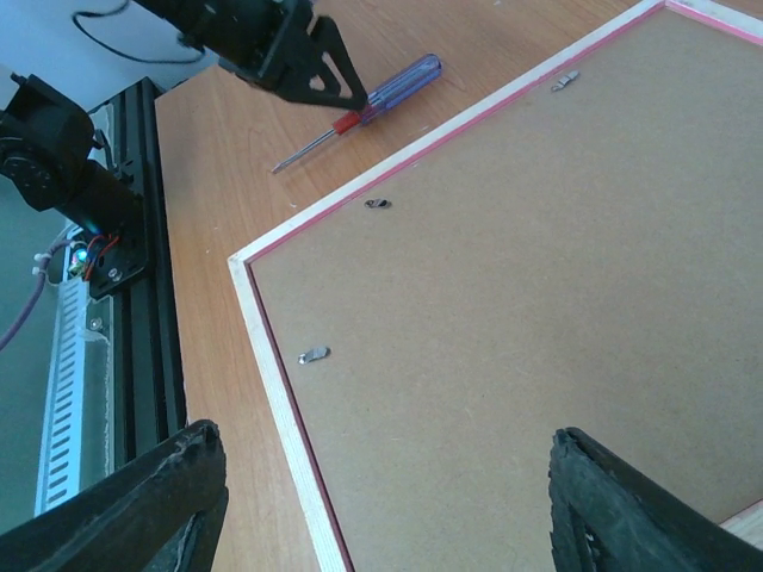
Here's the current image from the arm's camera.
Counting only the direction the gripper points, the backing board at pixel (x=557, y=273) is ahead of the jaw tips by 7.7 inches.
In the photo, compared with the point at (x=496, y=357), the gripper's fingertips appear lower.
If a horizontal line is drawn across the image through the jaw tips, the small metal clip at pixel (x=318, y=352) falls above it.
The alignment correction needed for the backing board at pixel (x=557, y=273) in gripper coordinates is 4.2 inches right and 2.3 inches down.
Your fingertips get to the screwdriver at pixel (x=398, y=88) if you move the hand 0.4 inches right, 1.3 inches up and 16.1 inches forward.
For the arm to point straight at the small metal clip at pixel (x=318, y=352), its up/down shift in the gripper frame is 4.7 inches down.
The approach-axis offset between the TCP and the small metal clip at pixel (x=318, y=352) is 7.7 inches.
